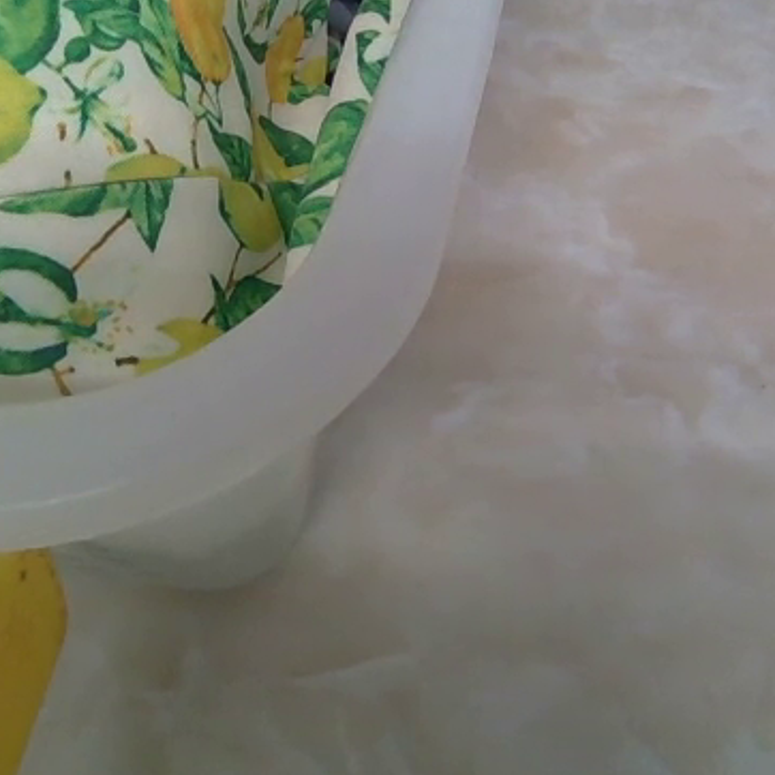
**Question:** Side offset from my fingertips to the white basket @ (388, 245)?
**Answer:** left: 0.011 m

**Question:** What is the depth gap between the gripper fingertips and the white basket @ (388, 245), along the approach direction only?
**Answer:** 0.026 m

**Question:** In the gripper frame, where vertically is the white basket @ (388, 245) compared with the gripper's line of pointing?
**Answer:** up: 0.030 m

